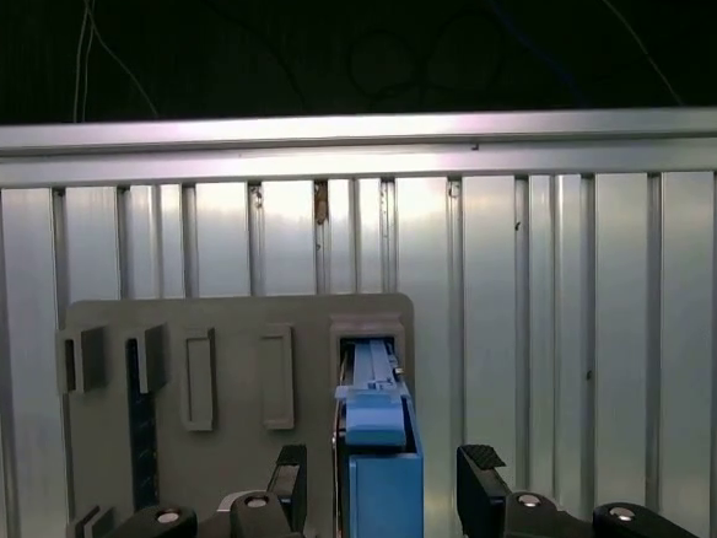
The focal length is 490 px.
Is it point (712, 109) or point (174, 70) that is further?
point (174, 70)

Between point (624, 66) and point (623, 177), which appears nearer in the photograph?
point (623, 177)

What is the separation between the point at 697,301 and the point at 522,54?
864 millimetres

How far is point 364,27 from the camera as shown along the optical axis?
1.007 m

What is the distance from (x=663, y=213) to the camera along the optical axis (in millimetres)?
294

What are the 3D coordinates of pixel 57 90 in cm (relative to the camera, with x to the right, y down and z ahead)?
(-63.8, -37.8, 101.7)

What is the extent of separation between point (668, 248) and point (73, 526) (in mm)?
384

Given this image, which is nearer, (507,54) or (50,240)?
(50,240)

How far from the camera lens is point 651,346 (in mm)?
297

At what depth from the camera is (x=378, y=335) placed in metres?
0.256

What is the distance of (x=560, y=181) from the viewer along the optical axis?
294mm

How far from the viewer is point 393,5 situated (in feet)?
3.305

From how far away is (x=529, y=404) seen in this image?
0.973 ft

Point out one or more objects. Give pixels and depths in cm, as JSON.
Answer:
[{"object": "grey holder", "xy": [235, 332], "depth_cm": 28.6}, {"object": "ribbed metal table", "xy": [577, 345], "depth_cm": 29.6}, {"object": "disk", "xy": [381, 424], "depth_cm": 13.3}]

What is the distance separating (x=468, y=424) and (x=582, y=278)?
0.370 feet

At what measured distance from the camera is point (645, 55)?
101.7 centimetres

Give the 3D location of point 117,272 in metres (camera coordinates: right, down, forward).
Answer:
(-0.146, 0.002, 0.292)

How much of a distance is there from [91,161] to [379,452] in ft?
0.843
